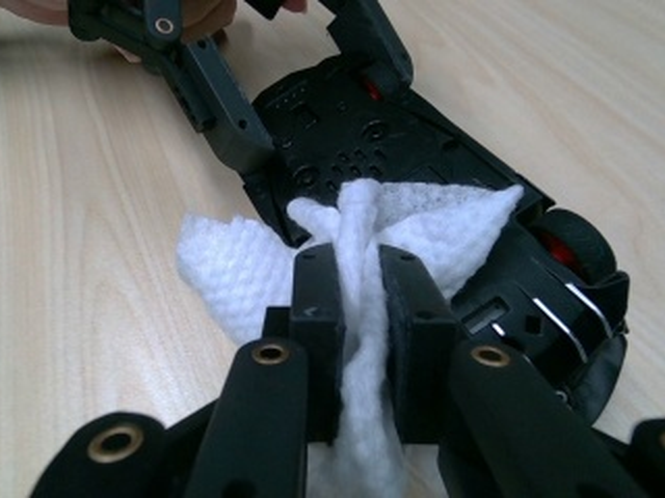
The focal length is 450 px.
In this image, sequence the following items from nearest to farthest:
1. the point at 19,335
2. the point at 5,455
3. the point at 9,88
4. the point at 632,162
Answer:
1. the point at 5,455
2. the point at 19,335
3. the point at 632,162
4. the point at 9,88

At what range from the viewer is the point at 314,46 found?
0.244 m

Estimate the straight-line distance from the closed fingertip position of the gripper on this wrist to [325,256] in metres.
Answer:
0.023

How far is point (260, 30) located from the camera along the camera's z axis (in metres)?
0.258

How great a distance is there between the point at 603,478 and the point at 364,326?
0.045 meters

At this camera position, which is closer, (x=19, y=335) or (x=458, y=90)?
(x=19, y=335)

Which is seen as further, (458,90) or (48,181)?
(458,90)

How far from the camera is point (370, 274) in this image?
9.3 centimetres

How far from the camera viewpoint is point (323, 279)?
82 mm

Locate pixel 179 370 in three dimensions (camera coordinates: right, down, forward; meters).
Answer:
(-0.049, 0.039, 0.141)

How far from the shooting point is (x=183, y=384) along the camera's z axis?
0.138 metres

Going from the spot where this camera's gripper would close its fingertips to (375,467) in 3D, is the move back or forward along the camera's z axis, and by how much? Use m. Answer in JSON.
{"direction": "back", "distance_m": 0.037}

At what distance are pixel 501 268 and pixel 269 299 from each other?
4.9 centimetres

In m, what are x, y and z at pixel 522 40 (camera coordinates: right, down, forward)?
(0.097, -0.107, 0.236)

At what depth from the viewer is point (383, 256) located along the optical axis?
0.306 ft

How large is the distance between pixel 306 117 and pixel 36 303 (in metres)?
0.119

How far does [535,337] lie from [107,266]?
0.146m

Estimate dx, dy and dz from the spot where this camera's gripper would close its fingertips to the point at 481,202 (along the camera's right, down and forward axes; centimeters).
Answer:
(3.0, -1.7, -1.2)

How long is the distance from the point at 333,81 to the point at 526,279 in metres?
0.107

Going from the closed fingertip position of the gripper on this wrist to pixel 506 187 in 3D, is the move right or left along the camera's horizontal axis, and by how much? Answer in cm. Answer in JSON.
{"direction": "right", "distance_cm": 3.7}

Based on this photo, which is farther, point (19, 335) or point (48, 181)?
point (48, 181)

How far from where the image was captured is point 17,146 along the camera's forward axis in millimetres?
210

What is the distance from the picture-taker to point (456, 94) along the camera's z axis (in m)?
0.214

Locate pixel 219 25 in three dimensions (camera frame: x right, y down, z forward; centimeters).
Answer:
(-5.4, -10.7, 21.3)

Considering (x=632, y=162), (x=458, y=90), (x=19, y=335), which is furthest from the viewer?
(x=458, y=90)

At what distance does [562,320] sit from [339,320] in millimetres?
47

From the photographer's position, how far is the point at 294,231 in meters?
0.134
